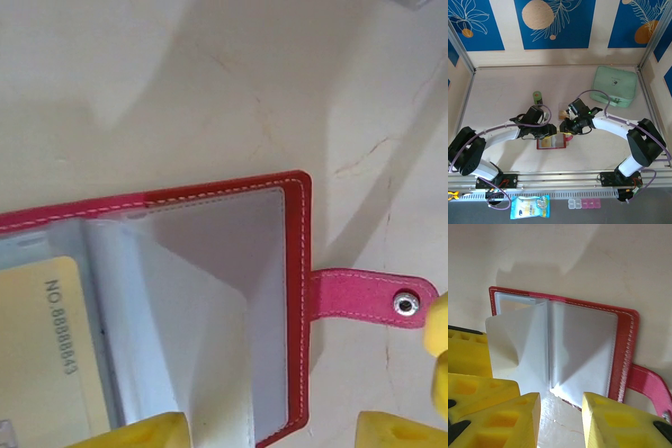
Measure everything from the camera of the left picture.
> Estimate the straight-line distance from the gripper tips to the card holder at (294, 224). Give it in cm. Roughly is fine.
7
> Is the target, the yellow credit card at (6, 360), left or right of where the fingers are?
left
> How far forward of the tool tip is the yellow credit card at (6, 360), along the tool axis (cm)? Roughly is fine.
1
